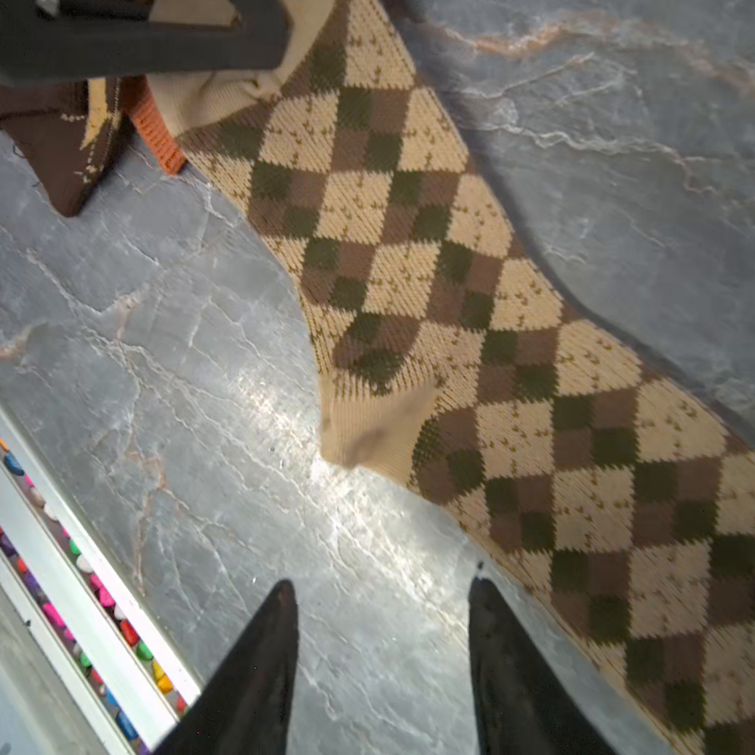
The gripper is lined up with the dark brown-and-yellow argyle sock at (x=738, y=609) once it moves 4 in to the right and 1 in down.
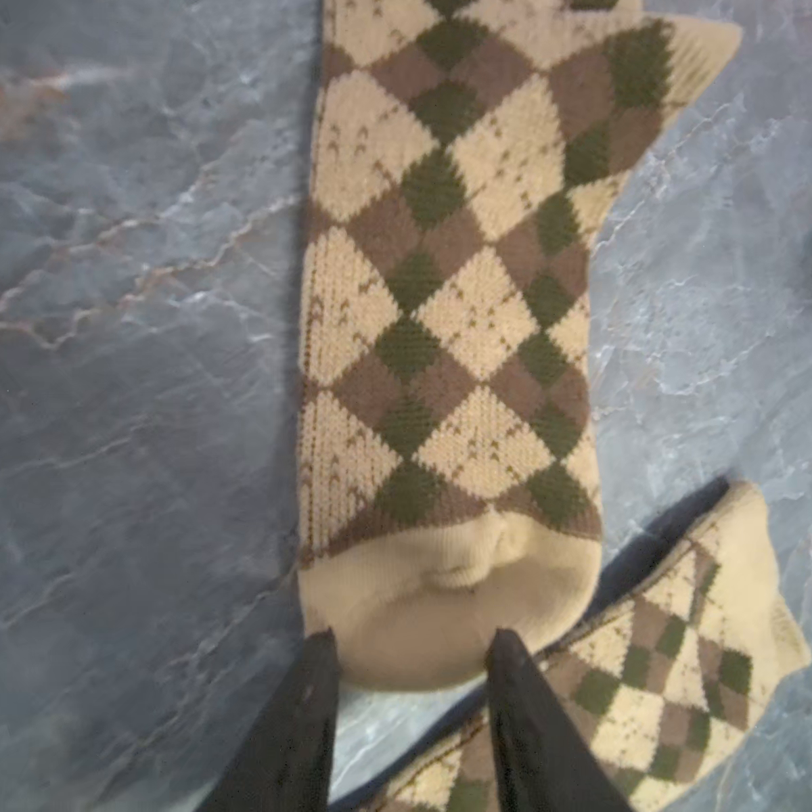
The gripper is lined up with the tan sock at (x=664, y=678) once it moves 3 in to the right and 2 in down.
